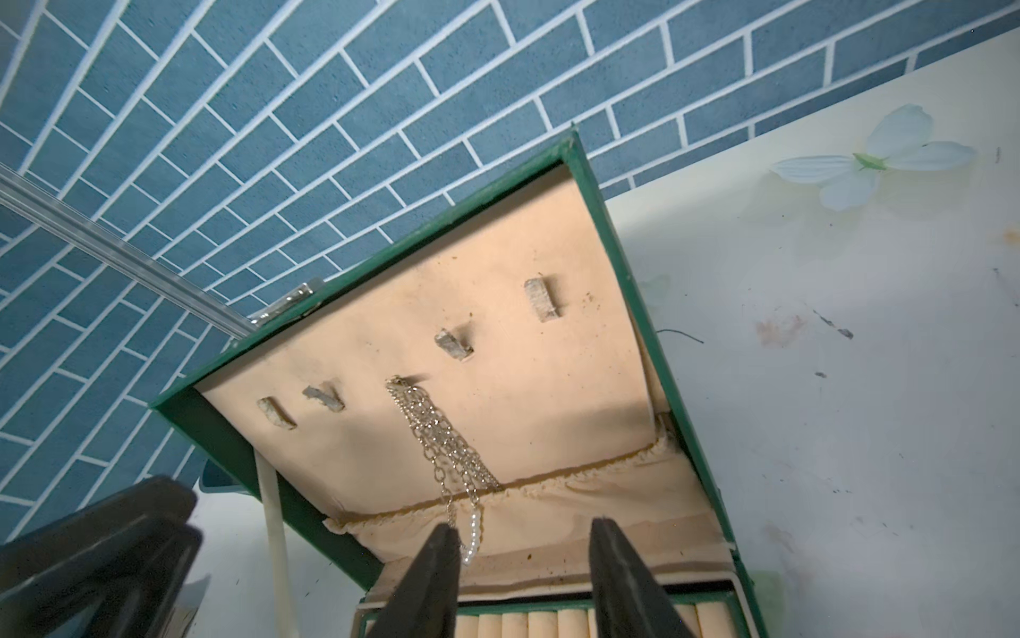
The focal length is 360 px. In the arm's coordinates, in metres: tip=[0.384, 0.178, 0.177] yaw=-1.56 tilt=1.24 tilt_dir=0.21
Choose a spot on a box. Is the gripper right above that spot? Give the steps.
Box: at (561, 397)
Going straight down, the gripper lands at: (662, 610)
Error right in the picture ≈ 0.004 m
Error up in the picture ≈ 0.057 m
Picture right, in the arm's axes = (cos(yaw), sin(yaw)) = (cos(-1.56), sin(-1.56)) = (0.011, -1.000)
Picture up, in the arm's axes = (-sin(yaw), cos(yaw)) = (1.000, 0.011)
Move = error right · picture right + error up · picture up = 0.004 · (0.011, -1.000) + 0.057 · (1.000, 0.011) = (0.057, -0.003) m
New position = tip + move = (0.384, 0.178) + (0.057, -0.003) = (0.441, 0.175) m
Length of the move = √(0.057² + (-0.003)²) = 0.057 m
Lined up (within 0.02 m)? 0.057 ≥ 0.02, so no
